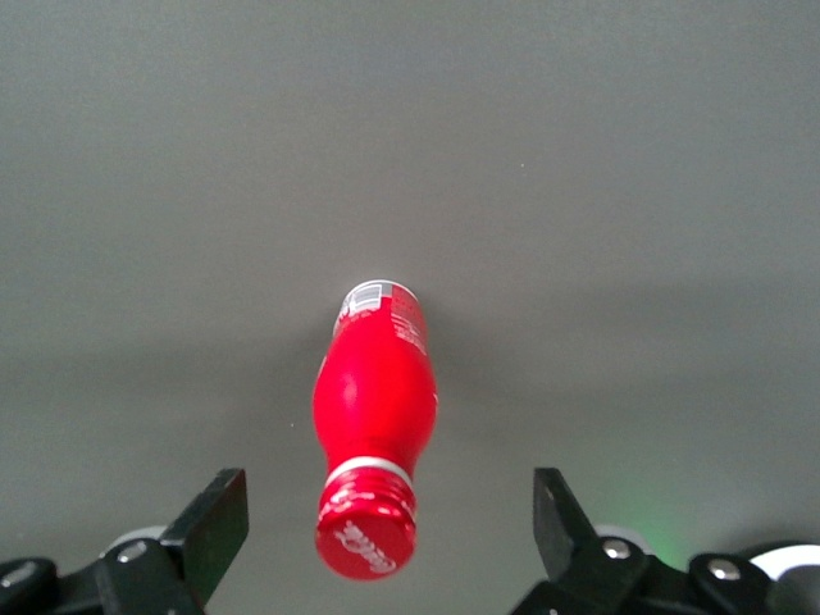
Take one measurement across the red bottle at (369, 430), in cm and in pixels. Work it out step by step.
Physical span ≈ 4.3 cm
Opposite edges: (317, 430), (431, 430)
Span in pixels = 431 − 317 = 114 px
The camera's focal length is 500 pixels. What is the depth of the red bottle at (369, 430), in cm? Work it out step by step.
Depth = focal length × physical span ÷ span in pixels = 500 × 4.3 ÷ 114 = 18.9 cm
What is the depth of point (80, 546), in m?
0.342
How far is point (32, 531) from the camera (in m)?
0.335
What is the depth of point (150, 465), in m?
0.327
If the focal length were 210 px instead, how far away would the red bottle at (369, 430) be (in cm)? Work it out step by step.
Depth = focal length × physical span ÷ span in pixels = 210 × 4.3 ÷ 114 = 7.9 cm
